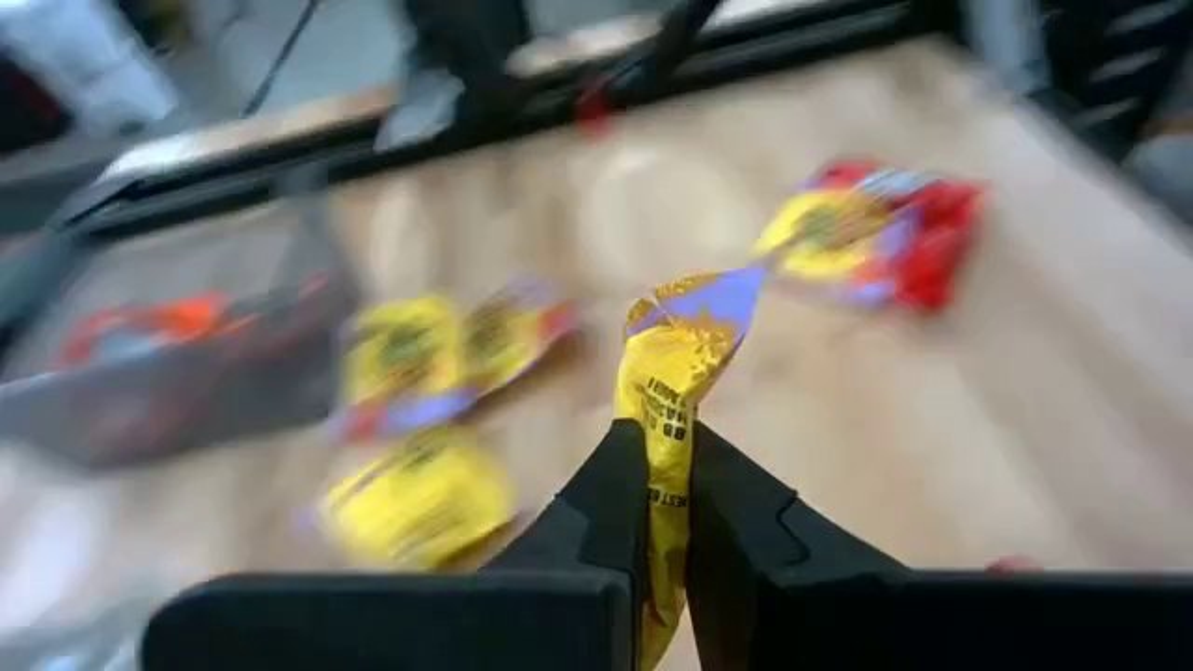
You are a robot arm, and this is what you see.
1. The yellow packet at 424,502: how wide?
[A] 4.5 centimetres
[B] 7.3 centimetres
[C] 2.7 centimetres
[B] 7.3 centimetres
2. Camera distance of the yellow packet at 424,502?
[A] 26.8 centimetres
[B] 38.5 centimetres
[A] 26.8 centimetres
